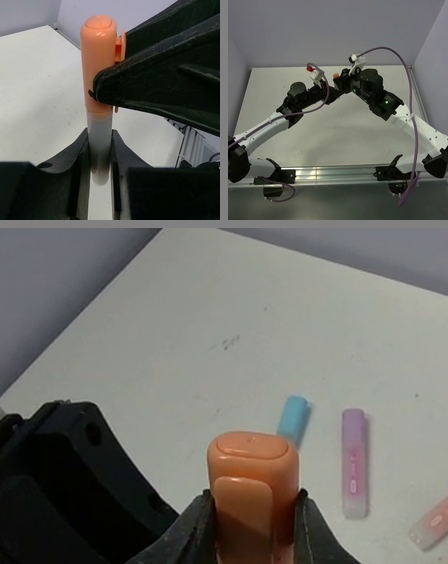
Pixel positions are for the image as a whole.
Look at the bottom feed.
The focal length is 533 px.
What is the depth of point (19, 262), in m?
0.699
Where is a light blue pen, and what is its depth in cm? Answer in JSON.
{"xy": [294, 418], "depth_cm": 57.9}
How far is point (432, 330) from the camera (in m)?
0.616
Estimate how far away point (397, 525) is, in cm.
51.1
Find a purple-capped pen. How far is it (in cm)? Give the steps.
Position in the image: (353, 461)
Opposite edges: (355, 408), (355, 518)
Apparent size = 518 - 408 = 110 px
Actual size ≈ 11.8 cm
Depth = focal length × actual size / apparent size = 533 × 11.8 / 110 = 57.2 cm
